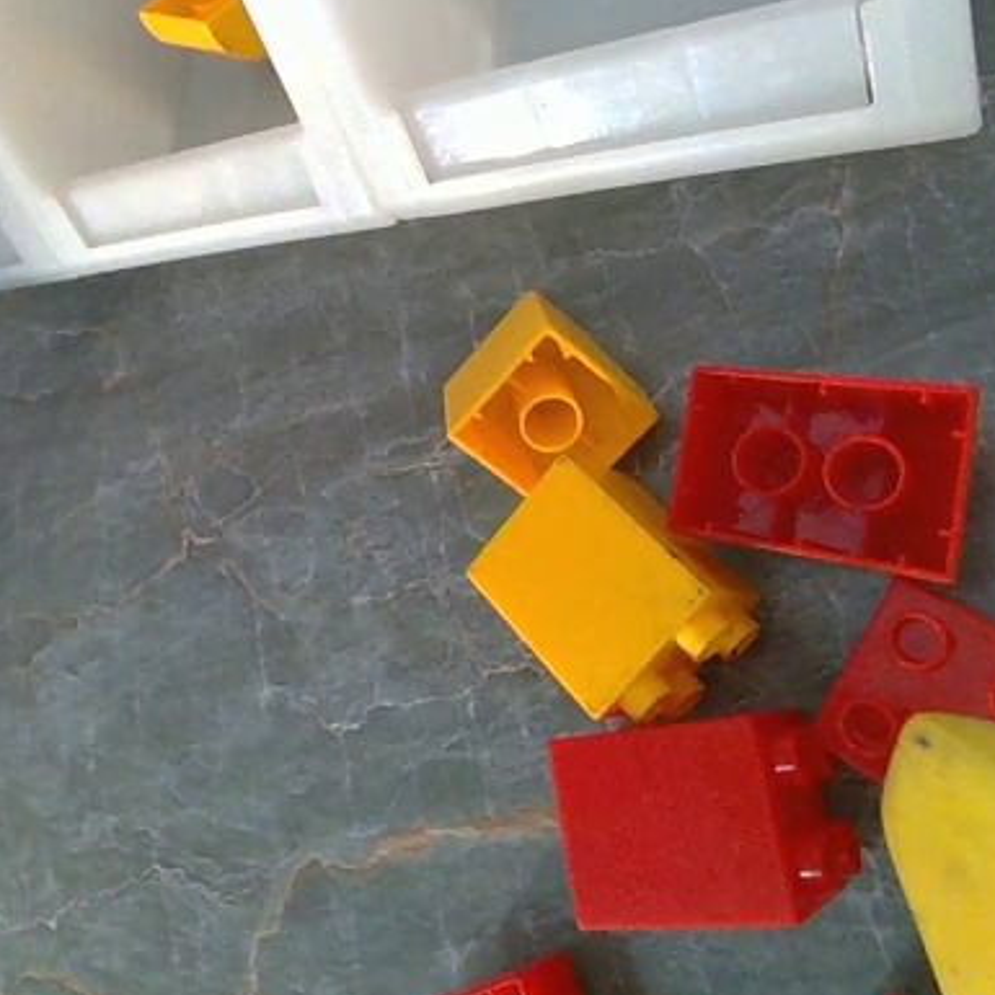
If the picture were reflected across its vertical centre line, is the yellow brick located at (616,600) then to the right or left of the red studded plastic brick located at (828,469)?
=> right
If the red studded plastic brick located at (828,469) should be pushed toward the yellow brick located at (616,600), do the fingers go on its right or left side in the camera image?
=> right
